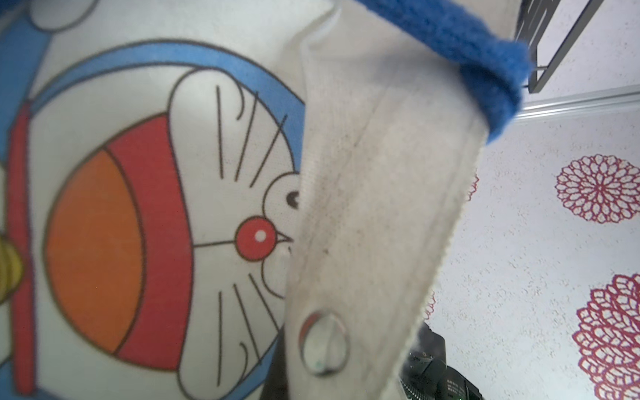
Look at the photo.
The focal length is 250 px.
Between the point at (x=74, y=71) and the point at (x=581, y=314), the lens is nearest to the point at (x=74, y=71).
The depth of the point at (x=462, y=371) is 71 cm.
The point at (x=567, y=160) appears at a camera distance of 74 cm.
